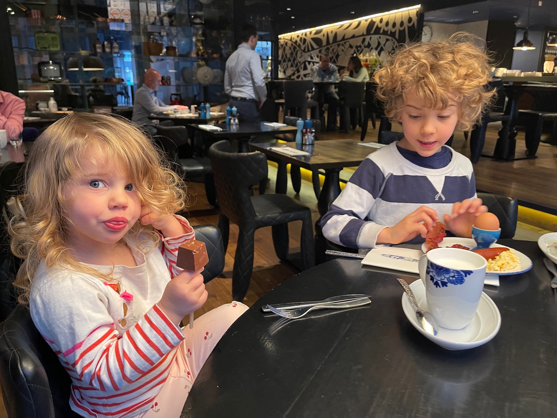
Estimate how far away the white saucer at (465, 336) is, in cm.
69.4
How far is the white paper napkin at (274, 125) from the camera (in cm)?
469.5
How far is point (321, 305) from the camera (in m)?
0.769
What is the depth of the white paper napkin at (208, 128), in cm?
460.2
